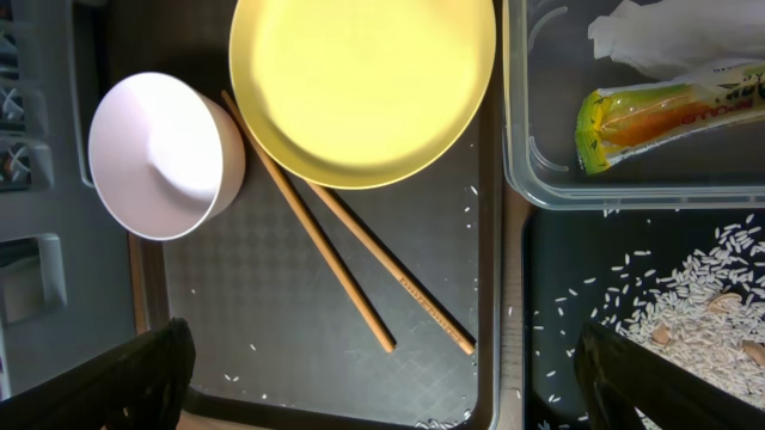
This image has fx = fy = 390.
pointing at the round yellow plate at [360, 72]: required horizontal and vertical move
1.5 cm left / 4.8 cm up

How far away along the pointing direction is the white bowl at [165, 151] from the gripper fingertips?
24.5 cm

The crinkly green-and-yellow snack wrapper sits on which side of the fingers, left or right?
Right

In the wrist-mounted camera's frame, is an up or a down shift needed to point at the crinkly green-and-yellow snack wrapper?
Up

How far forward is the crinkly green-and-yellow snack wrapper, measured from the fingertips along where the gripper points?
15.0 cm

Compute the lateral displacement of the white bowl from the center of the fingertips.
18.2 cm left

